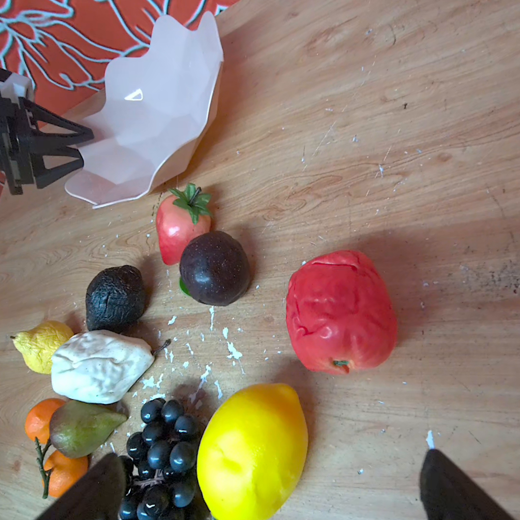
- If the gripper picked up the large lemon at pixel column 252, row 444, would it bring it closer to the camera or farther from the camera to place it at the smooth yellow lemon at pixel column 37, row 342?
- Farther.
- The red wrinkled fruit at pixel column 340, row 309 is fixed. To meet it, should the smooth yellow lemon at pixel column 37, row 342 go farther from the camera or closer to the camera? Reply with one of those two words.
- Closer.
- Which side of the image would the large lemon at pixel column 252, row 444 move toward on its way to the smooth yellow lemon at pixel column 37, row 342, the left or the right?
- Left.
